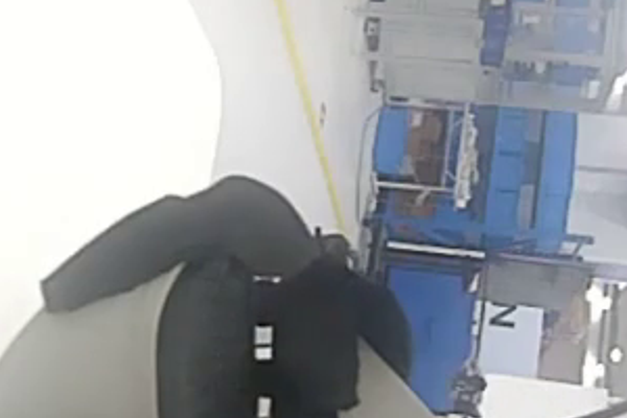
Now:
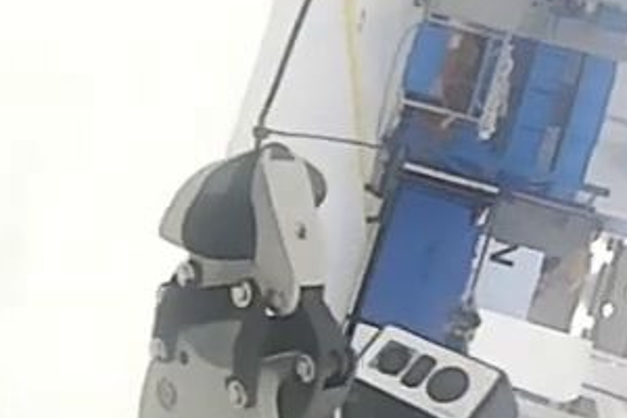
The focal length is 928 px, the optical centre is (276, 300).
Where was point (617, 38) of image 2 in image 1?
[572, 92]
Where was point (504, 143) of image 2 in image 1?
[482, 208]
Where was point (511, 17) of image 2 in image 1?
[466, 88]
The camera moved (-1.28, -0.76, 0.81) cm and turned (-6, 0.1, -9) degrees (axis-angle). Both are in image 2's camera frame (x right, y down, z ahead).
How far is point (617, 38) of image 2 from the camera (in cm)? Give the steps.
Match in image 1: (572, 92)
Lens distortion: small
With the camera's turn undone = (572, 92) rotated by (6, -0.1, 9) degrees = (616, 38)
Shift in x = 616 − 617 = -1 px, too small to triangulate
Depth by eye ≈ 610.7 cm
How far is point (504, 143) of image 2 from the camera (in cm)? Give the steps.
Match in image 1: (482, 208)
Lens distortion: small
With the camera's turn undone = (482, 208) rotated by (6, -0.1, 9) degrees = (503, 143)
Shift in x = 503 − 504 = -1 px, too small to triangulate
Depth by eye ≈ 670.5 cm
